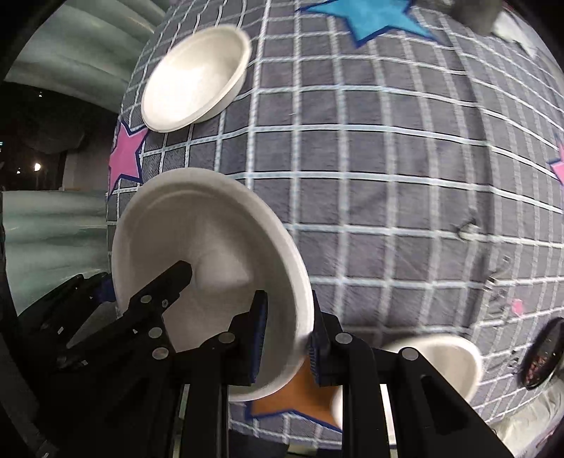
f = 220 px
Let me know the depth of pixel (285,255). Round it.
9 centimetres.

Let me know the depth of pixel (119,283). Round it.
11 centimetres.

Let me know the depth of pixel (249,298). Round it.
13 centimetres.

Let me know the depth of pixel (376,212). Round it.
15 centimetres.

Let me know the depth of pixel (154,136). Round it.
22 centimetres.

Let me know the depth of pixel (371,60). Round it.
14 centimetres.

